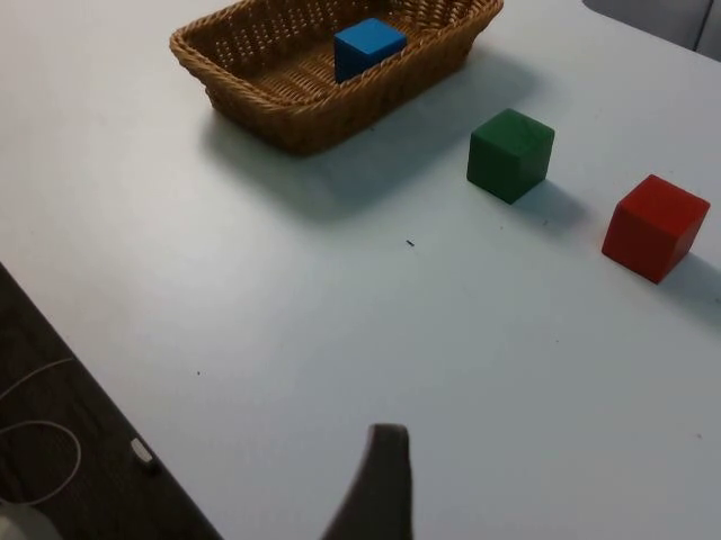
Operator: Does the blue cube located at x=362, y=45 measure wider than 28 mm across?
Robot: Yes
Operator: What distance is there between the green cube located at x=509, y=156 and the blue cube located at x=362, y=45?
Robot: 187 mm
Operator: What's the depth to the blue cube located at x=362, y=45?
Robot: 635 mm
